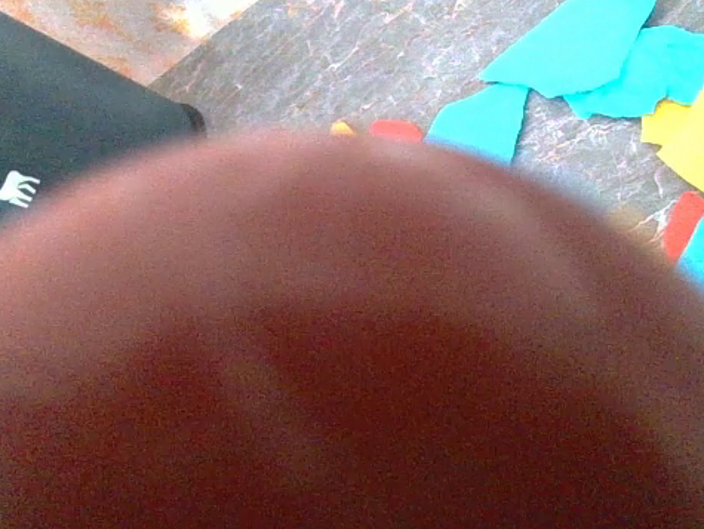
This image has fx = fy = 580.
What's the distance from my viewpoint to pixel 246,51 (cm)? 59.0 cm
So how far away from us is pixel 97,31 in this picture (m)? 0.697 m
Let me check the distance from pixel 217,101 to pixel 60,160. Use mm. 177 mm
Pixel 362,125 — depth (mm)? 427 mm
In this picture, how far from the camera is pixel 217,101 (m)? 0.603 m
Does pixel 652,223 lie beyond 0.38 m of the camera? No
